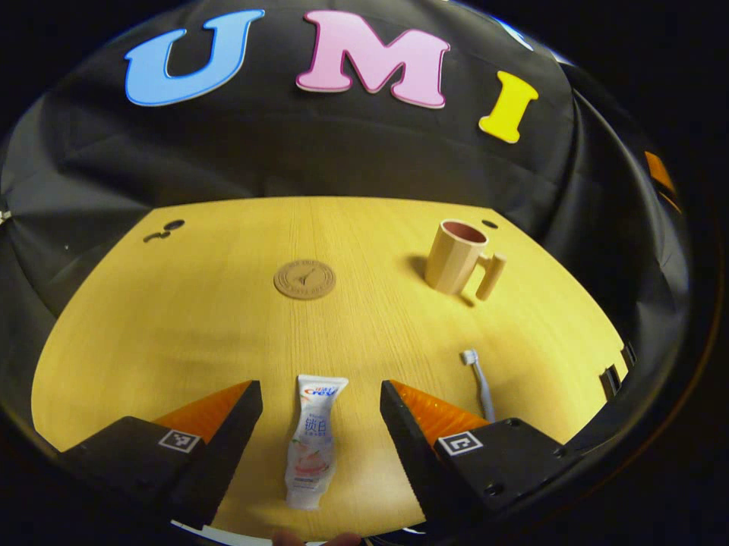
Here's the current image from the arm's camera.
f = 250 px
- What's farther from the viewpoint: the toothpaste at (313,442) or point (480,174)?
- point (480,174)
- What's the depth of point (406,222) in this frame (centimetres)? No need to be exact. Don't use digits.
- fifty-five centimetres
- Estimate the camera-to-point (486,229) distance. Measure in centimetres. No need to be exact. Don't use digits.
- sixty-three centimetres
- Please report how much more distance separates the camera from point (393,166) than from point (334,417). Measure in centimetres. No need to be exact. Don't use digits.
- thirty-nine centimetres
